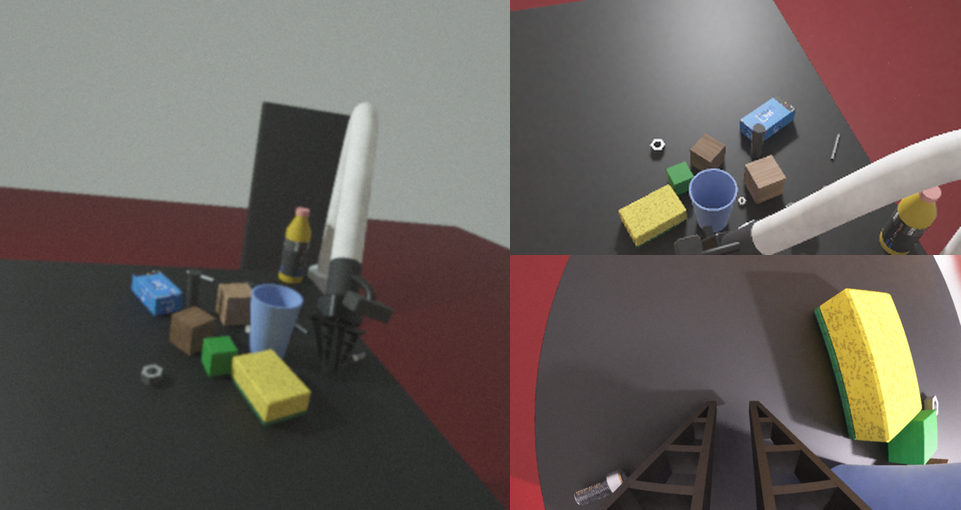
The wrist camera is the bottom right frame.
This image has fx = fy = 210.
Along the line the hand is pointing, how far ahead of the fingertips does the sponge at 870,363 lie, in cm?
About 1.2 cm.

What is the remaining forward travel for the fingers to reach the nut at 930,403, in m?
0.057 m ahead.

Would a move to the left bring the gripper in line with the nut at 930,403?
nope

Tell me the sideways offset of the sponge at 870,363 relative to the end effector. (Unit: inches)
Roughly 3.3 in to the right for the sponge at 870,363.

